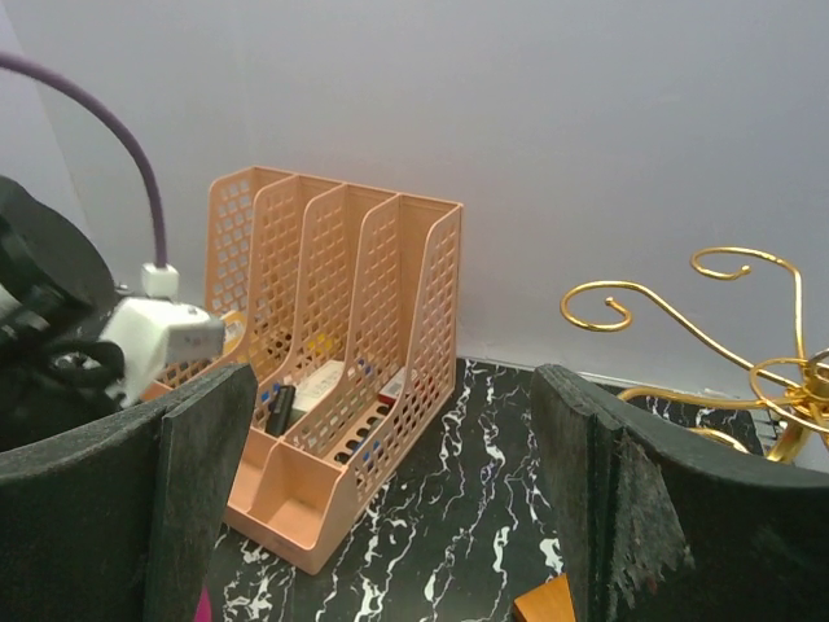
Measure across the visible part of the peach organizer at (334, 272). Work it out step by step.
Physical span ≈ 42.0 cm
Edges: (261, 543), (361, 185)
Span in the image = √((361 − 261)² + (543 − 185)²) = 372 px
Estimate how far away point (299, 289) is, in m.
0.61
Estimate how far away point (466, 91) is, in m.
0.63
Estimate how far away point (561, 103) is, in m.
0.60
